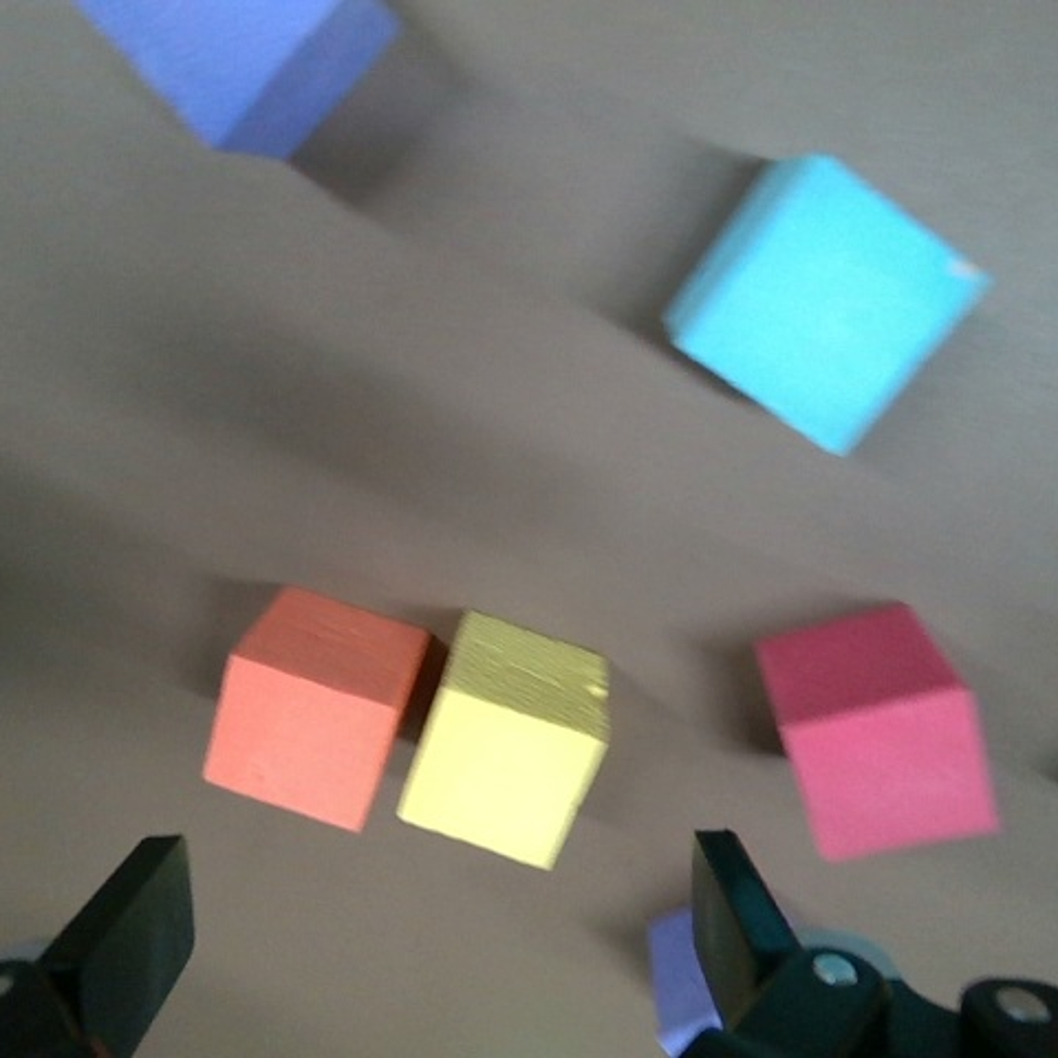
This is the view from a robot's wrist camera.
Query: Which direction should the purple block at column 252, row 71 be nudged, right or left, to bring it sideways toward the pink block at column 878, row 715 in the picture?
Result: right
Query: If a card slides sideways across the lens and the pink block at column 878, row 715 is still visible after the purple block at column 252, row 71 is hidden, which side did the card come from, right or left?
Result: left
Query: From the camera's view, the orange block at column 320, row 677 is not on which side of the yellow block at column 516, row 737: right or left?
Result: right
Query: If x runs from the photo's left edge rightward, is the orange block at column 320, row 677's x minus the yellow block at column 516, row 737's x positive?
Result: no
